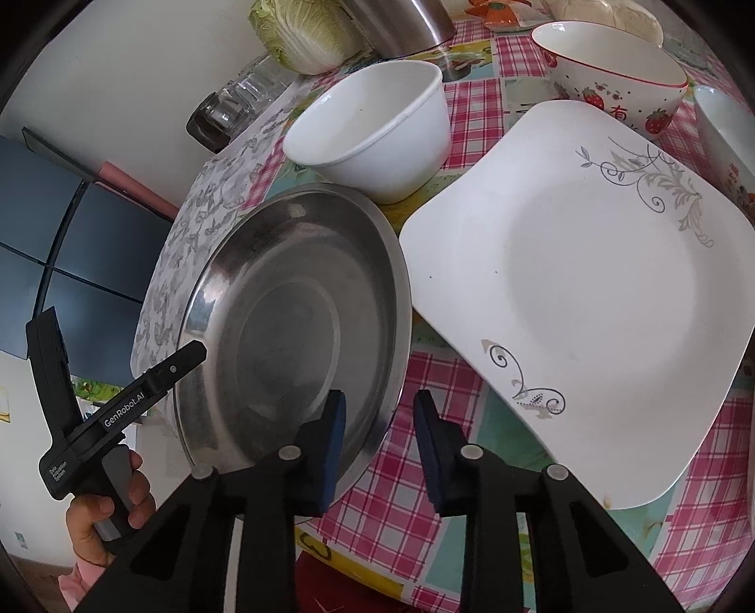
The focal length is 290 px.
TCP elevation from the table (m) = 0.020
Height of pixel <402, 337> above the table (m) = 0.032
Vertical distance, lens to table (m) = 0.138
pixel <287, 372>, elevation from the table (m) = 0.000
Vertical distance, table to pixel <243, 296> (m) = 0.000
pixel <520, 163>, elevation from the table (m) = 0.017
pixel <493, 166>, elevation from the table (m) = 0.022
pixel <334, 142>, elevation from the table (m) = 0.025
